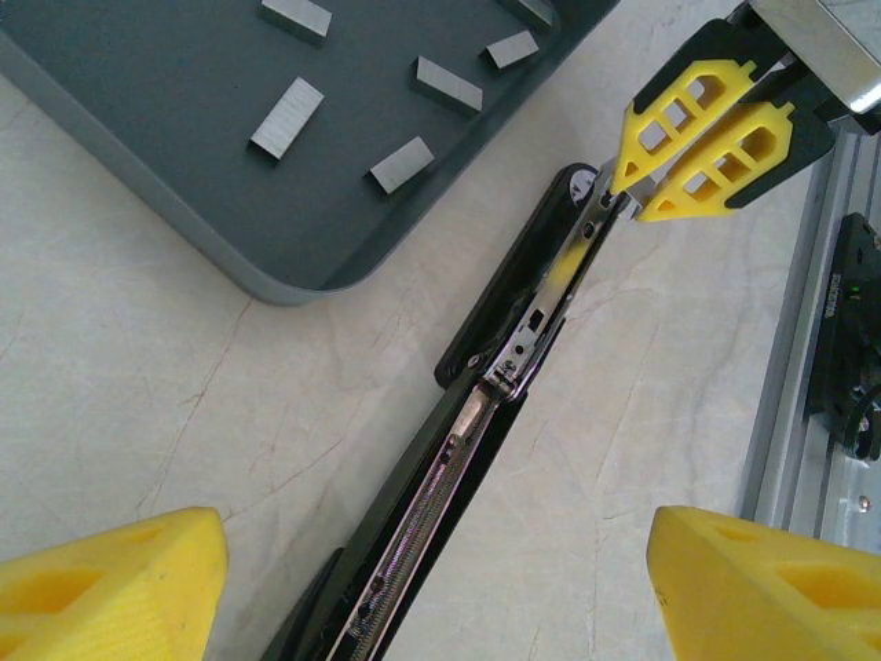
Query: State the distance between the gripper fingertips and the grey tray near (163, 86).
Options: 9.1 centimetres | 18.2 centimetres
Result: 18.2 centimetres
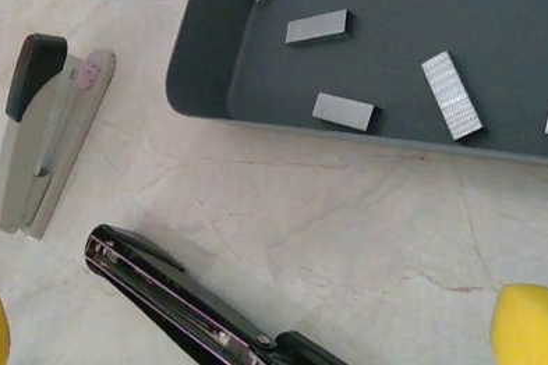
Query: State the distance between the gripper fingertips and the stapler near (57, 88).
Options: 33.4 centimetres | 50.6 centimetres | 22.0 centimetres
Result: 33.4 centimetres
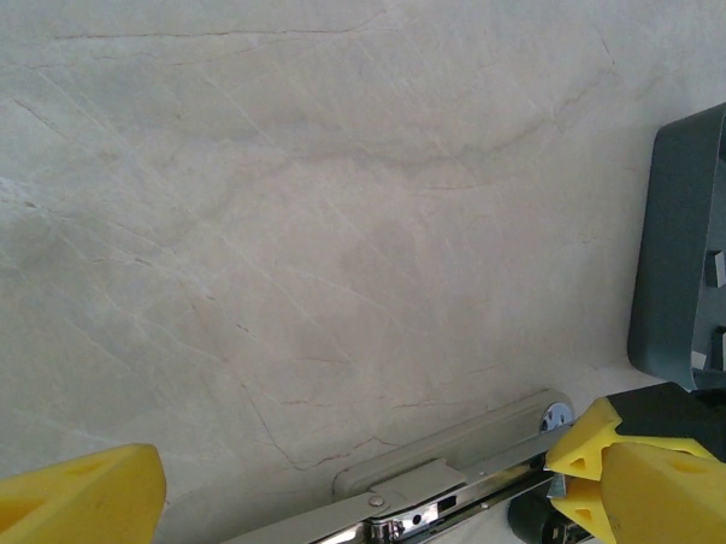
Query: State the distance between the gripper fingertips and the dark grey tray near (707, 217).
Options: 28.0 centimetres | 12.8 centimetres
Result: 28.0 centimetres
